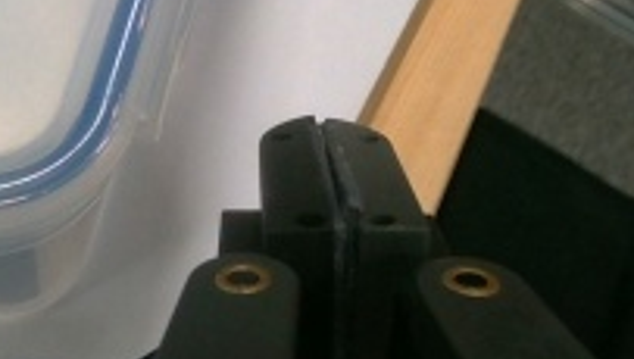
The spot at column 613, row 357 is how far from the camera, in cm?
The camera is 29 centimetres from the spot at column 613, row 357.
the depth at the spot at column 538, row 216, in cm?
Around 32 centimetres.
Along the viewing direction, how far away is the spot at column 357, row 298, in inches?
Maybe 3 inches.
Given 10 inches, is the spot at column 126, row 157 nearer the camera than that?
Yes.
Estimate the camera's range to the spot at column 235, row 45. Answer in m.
It's roughly 0.18 metres from the lens.
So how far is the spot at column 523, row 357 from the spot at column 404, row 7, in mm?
Straight line: 157 millimetres.
